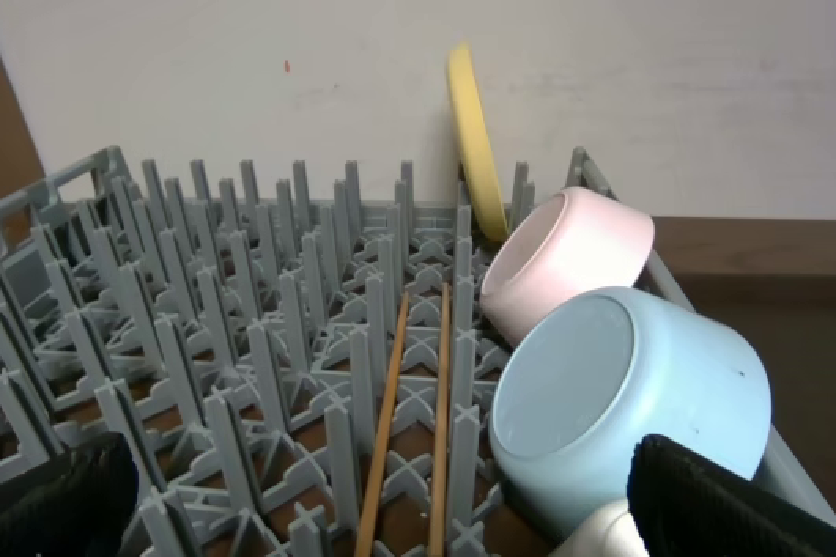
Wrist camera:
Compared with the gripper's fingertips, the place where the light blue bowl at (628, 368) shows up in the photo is higher.
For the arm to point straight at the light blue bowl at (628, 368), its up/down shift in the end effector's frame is 4.0 cm down.
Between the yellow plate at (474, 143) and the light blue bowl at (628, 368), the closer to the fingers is the light blue bowl.
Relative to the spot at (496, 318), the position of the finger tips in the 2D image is lower.
